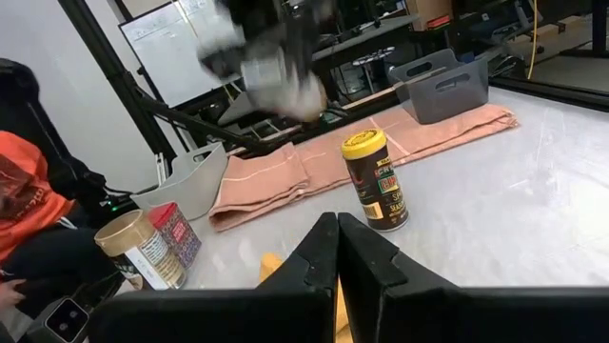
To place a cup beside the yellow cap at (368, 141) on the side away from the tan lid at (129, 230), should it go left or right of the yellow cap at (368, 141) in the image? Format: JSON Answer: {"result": "right"}
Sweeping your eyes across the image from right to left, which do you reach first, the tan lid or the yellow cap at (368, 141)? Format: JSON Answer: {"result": "the yellow cap"}
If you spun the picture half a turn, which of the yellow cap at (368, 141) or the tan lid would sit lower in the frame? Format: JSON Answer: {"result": "the yellow cap"}
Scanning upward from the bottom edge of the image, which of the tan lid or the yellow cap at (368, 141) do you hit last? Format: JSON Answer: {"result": "the yellow cap"}
